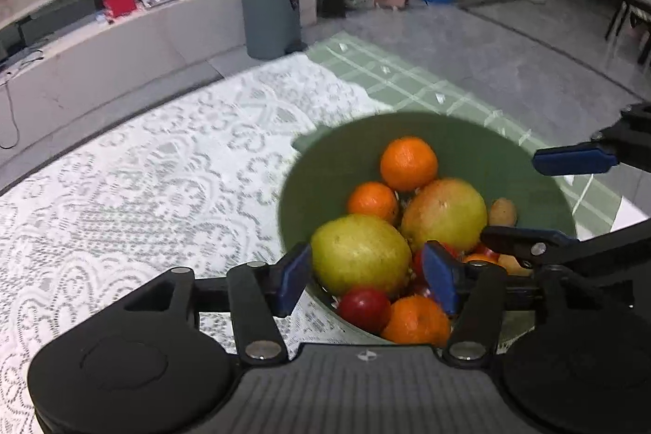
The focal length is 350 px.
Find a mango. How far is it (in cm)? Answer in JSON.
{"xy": [444, 213], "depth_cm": 24.1}
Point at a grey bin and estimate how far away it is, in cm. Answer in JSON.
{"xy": [271, 9], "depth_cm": 126.0}
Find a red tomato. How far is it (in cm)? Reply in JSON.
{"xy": [364, 308], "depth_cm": 17.6}
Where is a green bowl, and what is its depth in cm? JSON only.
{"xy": [514, 162], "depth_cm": 26.4}
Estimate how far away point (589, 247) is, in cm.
11.1
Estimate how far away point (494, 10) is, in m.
2.14
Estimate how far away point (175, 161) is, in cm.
34.5
